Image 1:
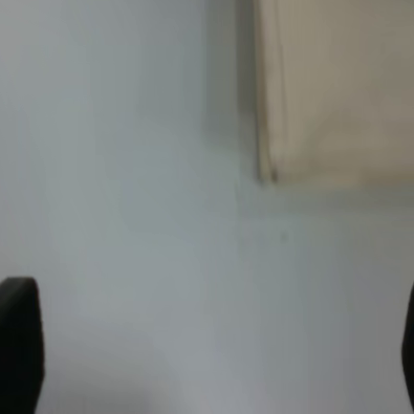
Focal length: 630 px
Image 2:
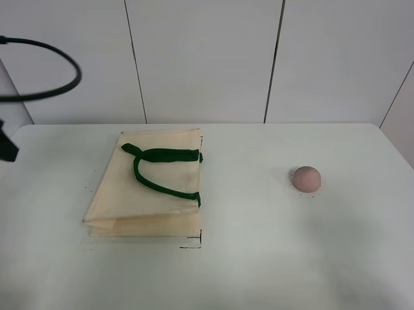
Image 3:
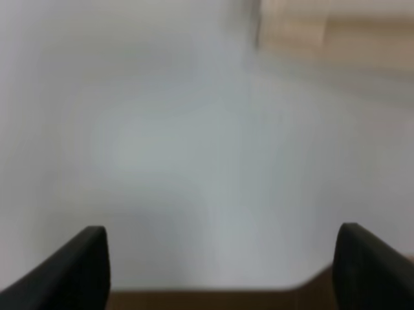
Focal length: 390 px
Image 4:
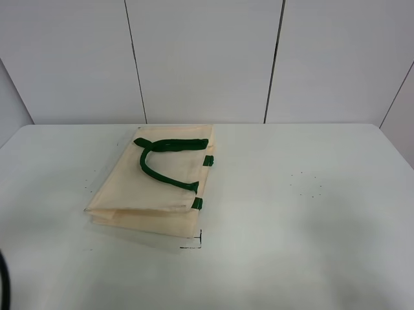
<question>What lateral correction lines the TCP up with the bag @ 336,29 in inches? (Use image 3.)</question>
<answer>right: 4.1 inches</answer>
